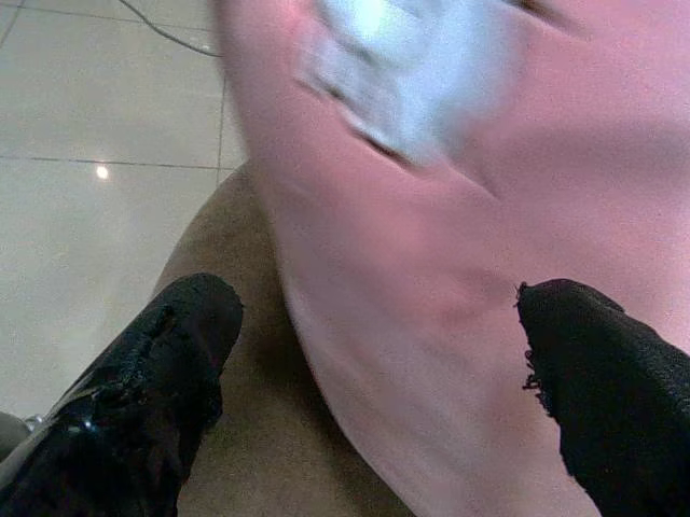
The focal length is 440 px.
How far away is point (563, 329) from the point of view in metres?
0.09

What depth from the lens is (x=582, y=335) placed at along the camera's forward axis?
0.08 metres

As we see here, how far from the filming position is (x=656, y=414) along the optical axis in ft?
0.20

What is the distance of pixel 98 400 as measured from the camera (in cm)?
6.0

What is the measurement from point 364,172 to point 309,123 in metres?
0.03

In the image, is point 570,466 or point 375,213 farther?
point 375,213

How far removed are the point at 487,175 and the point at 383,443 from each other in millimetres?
122

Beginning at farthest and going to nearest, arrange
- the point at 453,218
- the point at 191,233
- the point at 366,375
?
the point at 191,233, the point at 366,375, the point at 453,218

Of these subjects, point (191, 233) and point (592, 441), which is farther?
point (191, 233)

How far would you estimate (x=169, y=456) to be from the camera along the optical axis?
0.218 feet

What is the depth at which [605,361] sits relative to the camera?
0.07m

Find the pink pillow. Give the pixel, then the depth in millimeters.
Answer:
(432, 248), 130 millimeters

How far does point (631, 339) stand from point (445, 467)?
10.4 cm

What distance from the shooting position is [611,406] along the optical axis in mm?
70

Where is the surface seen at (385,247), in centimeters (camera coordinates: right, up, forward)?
(1.3, 0.2, 13.4)

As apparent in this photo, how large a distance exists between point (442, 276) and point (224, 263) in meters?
0.38

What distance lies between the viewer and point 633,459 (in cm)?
6.4

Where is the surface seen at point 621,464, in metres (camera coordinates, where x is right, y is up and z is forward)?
(0.042, -0.032, 0.066)
